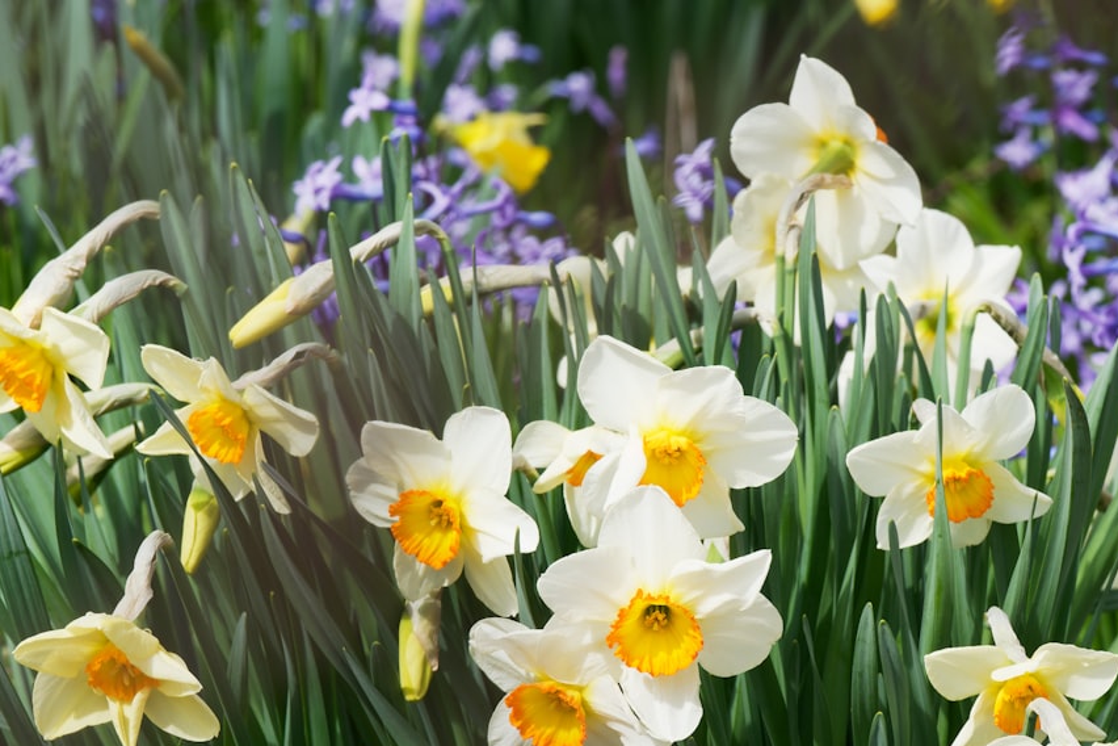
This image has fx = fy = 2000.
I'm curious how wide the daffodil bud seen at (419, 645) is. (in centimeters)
1.2 cm.
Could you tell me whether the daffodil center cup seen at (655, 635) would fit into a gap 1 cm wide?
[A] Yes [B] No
B
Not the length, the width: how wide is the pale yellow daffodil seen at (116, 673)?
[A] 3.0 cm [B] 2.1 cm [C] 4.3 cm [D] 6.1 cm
D
